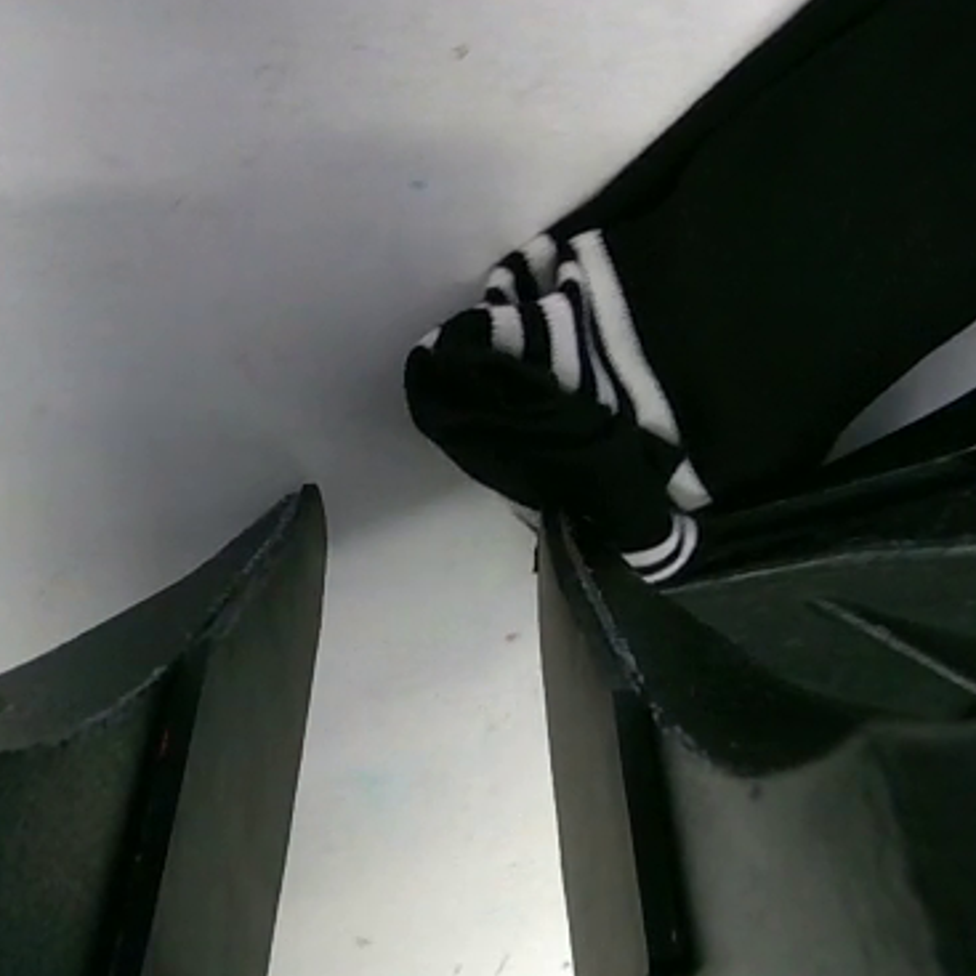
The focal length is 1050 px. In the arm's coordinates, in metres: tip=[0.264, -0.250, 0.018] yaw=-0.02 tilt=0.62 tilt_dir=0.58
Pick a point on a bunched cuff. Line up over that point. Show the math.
Bunched cuff: at (541, 418)
Where the gripper would land: (393, 478)
Gap right in the image ≈ 0.017 m
Gap up in the image ≈ 0.013 m
Image right, in the arm's axes = (cos(yaw), sin(yaw)) = (cos(-0.02), sin(-0.02)) = (1.000, -0.020)
Image up, in the arm's axes = (-sin(yaw), cos(yaw)) = (0.020, 1.000)
Move = gap right × image right + gap up × image up = 0.017 × (1.000, -0.020) + 0.013 × (0.020, 1.000) = (0.017, 0.013) m
Target = tip + move = (0.264, -0.250) + (0.017, 0.013) = (0.281, -0.237) m
Length of the move = √(0.017² + 0.013²) = 0.021 m
Lined up to begin with (within 0.02 m)? 0.021 ≥ 0.02, so no
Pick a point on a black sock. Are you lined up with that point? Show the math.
Black sock: at (873, 203)
Where the gripper would land: (393, 478)
Gap right in the image ≈ 0.083 m
Gap up in the image ≈ 0.032 m
Image right, in the arm's axes = (cos(yaw), sin(yaw)) = (cos(-0.02), sin(-0.02)) = (1.000, -0.020)
Image up, in the arm's axes = (-sin(yaw), cos(yaw)) = (0.020, 1.000)
Move = gap right × image right + gap up × image up = 0.083 × (1.000, -0.020) + 0.032 × (0.020, 1.000) = (0.084, 0.030) m
Target = tip + move = (0.264, -0.250) + (0.084, 0.030) = (0.348, -0.220) m
Length of the move = √(0.084² + 0.030²) = 0.089 m
Lined up (within 0.02 m)? 0.089 ≥ 0.02, so no
